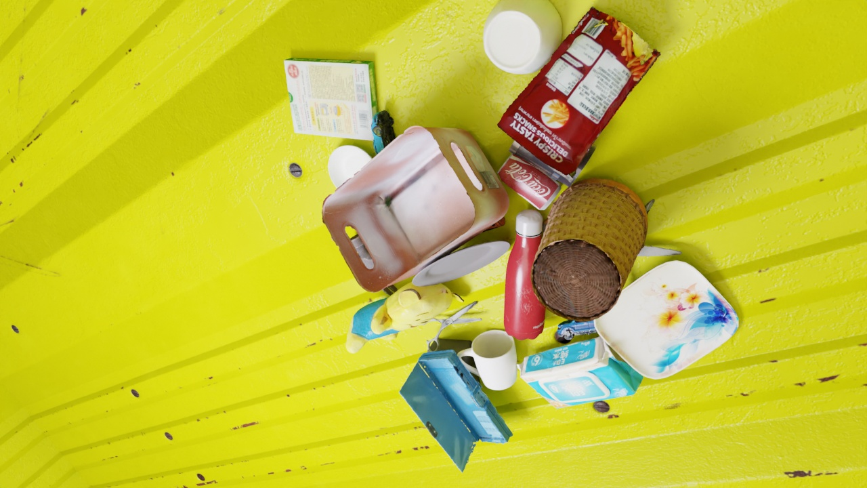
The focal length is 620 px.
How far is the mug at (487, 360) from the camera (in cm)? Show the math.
Endpoints: (493, 329), (492, 390)
Physical size: about 11.6 cm
Size in pixels = sqrt((493 - 492)^2 + (390 - 329)^2) = 61 px
Depth = focal length * physical size / size in pixels = 620 * 11.6 / 61 = 117.9 cm
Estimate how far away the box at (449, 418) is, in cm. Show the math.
Endpoints: (427, 352), (495, 442)
Physical size: about 21.8 cm
Size in pixels = sqrt((495 - 427)^2 + (442 - 352)^2) = 113 px
Depth = focal length * physical size / size in pixels = 620 * 21.8 / 113 = 119.6 cm
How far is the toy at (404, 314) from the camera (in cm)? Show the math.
Endpoints: (346, 346), (459, 296)
Physical size: about 23.6 cm
Size in pixels = sqrt((459 - 346)^2 + (346 - 296)^2) = 124 px
Depth = focal length * physical size / size in pixels = 620 * 23.6 / 124 = 118.0 cm
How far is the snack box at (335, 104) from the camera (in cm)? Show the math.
Endpoints: (289, 99), (375, 99)
Physical size: about 15.1 cm
Size in pixels = 375 - 289 = 86 px
Depth = focal length * physical size / size in pixels = 620 * 15.1 / 86 = 108.9 cm
